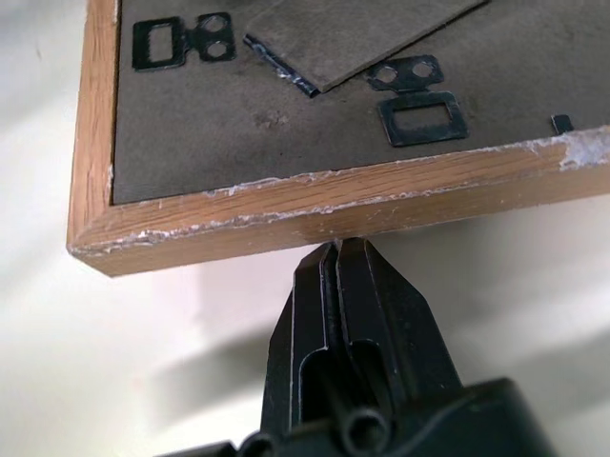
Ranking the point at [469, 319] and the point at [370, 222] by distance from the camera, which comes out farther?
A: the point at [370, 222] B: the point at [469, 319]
B: the point at [469, 319]
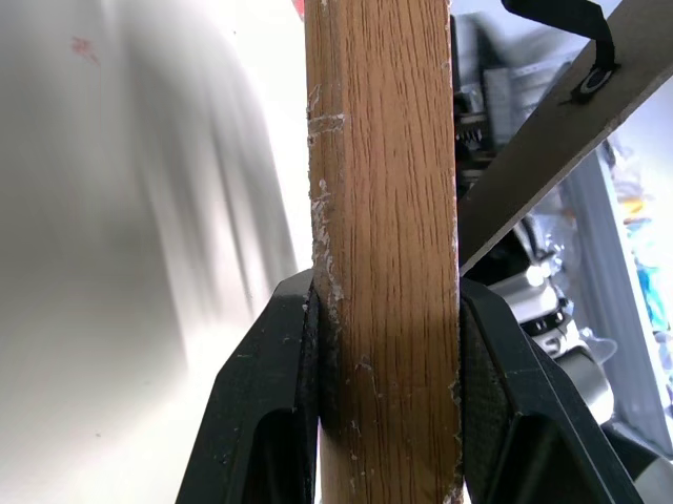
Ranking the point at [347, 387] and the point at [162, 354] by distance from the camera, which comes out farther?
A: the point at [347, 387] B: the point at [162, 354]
B: the point at [162, 354]
